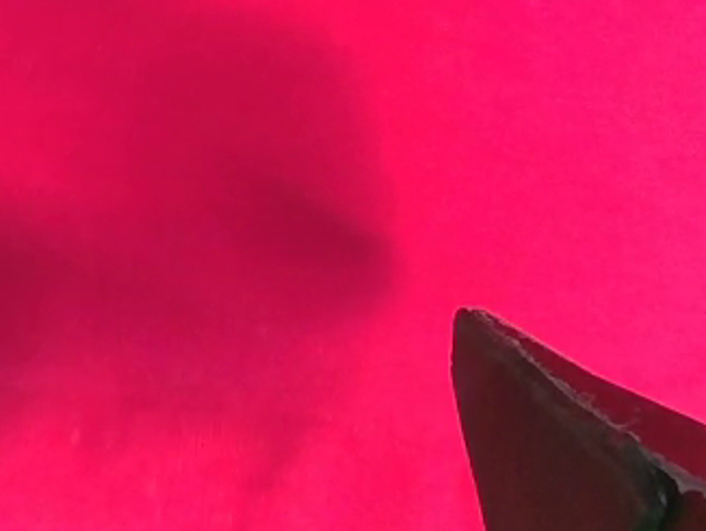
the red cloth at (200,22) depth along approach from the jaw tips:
4 centimeters.
